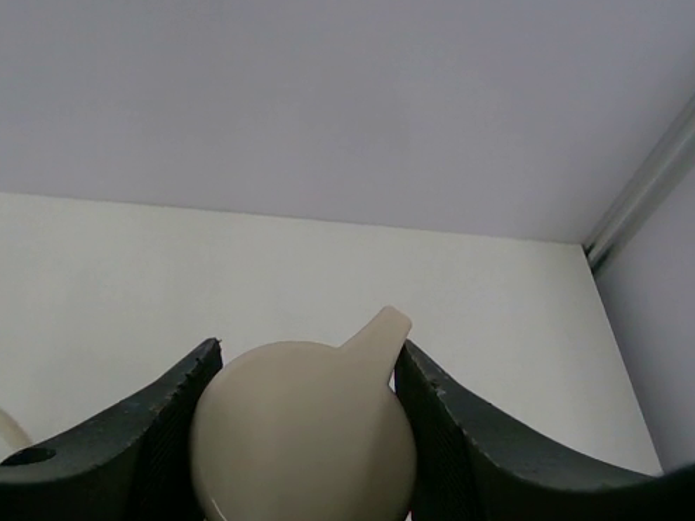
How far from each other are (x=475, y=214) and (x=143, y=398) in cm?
62.8

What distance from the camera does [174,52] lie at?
0.51 m

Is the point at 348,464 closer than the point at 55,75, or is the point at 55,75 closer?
the point at 348,464

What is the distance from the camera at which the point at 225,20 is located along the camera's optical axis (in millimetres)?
482

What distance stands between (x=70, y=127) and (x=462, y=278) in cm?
47.3

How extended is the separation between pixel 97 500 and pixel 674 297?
2.158 ft

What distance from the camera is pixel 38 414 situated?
487mm

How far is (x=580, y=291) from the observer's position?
0.69 meters

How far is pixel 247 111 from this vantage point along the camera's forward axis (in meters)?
0.56

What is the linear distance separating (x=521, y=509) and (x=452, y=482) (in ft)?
0.09

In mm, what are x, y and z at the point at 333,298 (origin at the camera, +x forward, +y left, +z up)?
(624, 16, -43)

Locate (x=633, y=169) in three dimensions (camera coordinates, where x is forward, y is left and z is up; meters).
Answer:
(0.636, -0.324, 0.103)

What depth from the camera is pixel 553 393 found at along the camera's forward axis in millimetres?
592

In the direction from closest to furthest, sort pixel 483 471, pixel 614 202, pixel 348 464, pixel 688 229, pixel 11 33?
pixel 483 471 < pixel 348 464 < pixel 11 33 < pixel 688 229 < pixel 614 202

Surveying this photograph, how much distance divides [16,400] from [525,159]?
1.889 ft

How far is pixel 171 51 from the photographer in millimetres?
504

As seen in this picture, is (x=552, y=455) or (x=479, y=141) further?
(x=479, y=141)

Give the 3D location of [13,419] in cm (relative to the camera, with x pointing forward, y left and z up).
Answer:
(48.2, 30.6, -14.5)

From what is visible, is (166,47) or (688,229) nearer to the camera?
(166,47)

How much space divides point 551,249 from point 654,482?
730mm

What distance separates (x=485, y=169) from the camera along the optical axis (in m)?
0.63

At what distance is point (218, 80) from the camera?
53.0 cm

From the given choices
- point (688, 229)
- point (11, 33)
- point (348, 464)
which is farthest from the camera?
point (688, 229)
